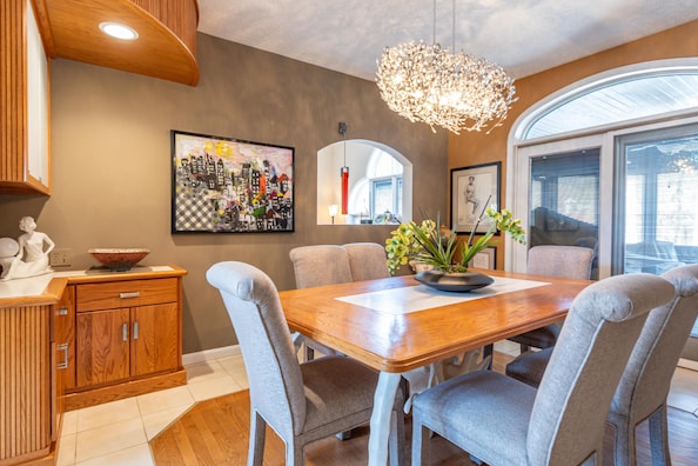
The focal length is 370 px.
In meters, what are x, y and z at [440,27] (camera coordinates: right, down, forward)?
(0.72, -1.63, 2.96)

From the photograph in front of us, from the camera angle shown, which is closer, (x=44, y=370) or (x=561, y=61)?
(x=44, y=370)

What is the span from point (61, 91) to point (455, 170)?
13.0 ft

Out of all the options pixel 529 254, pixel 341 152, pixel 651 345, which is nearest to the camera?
pixel 651 345

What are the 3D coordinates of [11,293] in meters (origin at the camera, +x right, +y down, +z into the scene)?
(-1.56, 0.28, 1.71)

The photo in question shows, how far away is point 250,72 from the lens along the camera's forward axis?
10.7 ft

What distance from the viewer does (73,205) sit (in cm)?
259

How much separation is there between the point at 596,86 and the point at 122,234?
4.31 metres

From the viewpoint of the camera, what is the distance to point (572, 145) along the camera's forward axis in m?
3.71

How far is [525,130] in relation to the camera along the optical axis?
408 cm

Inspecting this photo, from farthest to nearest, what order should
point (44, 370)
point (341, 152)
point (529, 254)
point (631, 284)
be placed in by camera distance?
point (341, 152) → point (529, 254) → point (44, 370) → point (631, 284)

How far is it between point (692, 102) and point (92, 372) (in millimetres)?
4802

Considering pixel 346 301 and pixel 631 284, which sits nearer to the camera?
pixel 631 284

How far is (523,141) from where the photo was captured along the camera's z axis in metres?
4.03

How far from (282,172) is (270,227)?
53cm

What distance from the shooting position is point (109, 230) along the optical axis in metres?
2.73

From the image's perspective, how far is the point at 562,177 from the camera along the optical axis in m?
3.83

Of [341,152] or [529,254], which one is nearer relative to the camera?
[529,254]

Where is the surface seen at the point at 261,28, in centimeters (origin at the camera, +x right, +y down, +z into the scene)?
(-70, -164, 297)

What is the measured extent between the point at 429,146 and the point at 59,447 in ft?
14.0

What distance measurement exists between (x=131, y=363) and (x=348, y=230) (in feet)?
7.44

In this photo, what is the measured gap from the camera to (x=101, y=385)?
2378 millimetres

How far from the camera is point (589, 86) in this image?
3.52 meters
